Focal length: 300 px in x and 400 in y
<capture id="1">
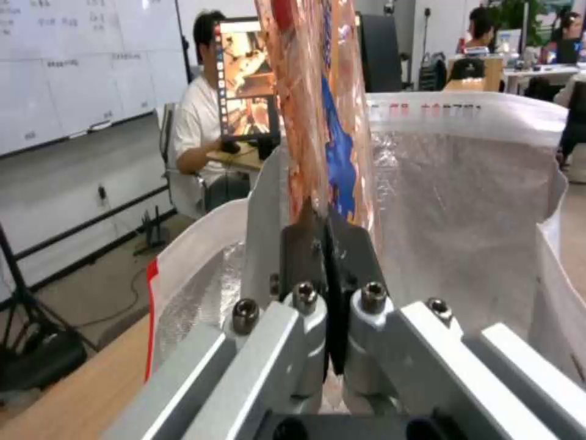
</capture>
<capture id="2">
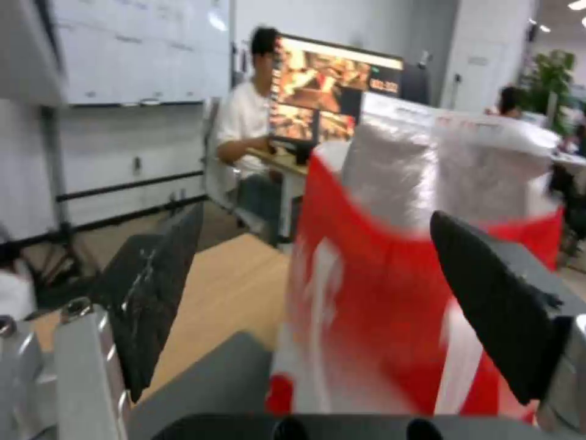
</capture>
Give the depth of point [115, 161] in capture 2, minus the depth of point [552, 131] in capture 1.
244.2 centimetres
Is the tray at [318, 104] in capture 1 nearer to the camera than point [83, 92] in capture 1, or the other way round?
the tray at [318, 104] in capture 1
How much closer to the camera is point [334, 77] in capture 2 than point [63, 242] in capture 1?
101.5 centimetres
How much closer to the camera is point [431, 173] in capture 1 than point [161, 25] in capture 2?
227.7 centimetres
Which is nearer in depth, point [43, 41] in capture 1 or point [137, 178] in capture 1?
point [43, 41] in capture 1
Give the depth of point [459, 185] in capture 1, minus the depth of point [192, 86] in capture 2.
-263.0 centimetres
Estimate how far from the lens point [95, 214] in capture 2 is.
262.4 centimetres
